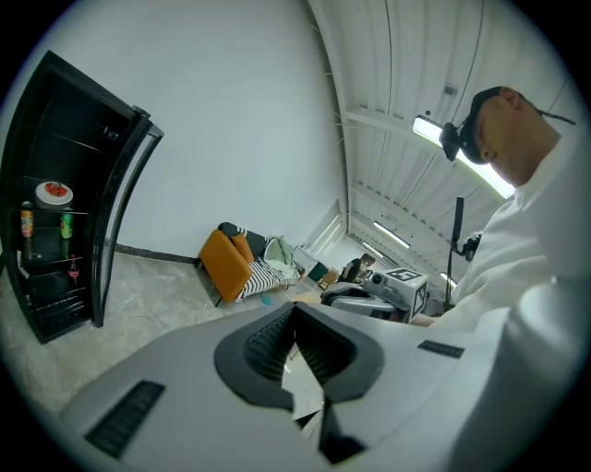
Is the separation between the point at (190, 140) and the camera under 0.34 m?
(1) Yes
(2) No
(2)
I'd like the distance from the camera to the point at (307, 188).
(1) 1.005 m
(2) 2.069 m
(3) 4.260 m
(2)
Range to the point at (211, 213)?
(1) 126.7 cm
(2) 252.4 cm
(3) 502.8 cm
(1)
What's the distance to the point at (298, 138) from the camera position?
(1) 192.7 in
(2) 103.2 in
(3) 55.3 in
(3)
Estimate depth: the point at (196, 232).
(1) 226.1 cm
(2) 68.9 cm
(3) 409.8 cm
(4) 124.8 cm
(4)
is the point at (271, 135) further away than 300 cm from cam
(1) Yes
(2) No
(2)
